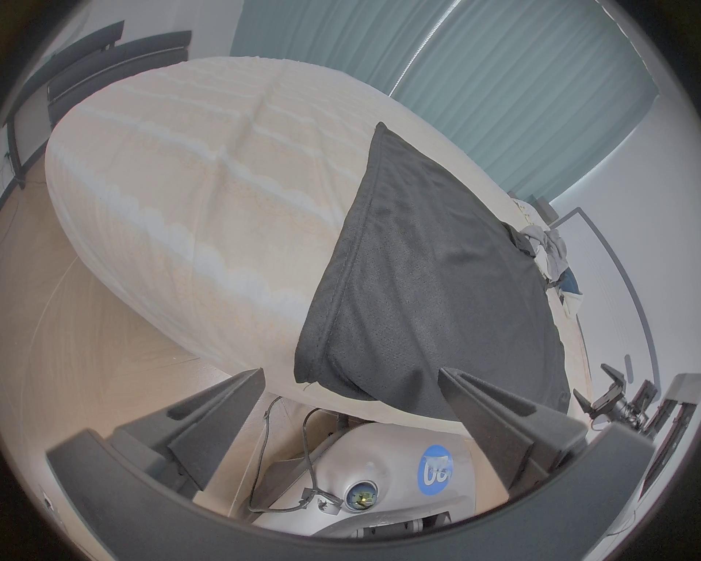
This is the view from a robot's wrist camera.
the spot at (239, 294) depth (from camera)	9.3 cm
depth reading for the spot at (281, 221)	11.8 cm
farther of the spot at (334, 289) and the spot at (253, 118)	the spot at (253, 118)
